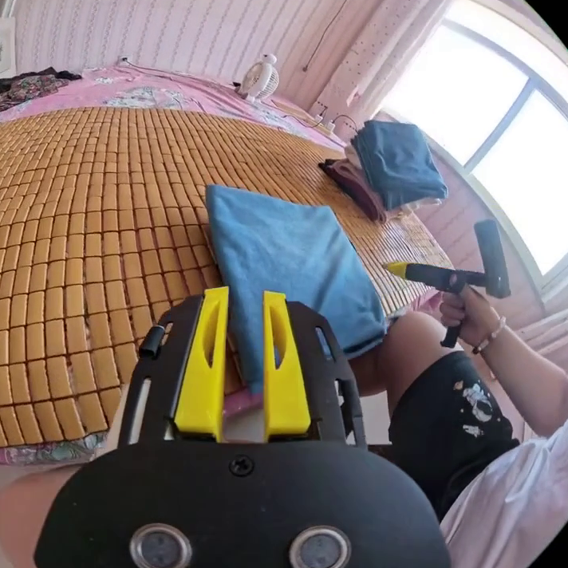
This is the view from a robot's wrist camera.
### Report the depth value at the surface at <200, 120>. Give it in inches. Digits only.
24.6

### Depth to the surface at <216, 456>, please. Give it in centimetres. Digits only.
4.5

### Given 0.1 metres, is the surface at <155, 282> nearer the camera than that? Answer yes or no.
No.

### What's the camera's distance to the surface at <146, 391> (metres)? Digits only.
0.062

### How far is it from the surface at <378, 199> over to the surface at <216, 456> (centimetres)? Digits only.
77.7

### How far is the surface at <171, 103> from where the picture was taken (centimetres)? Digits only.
65.0

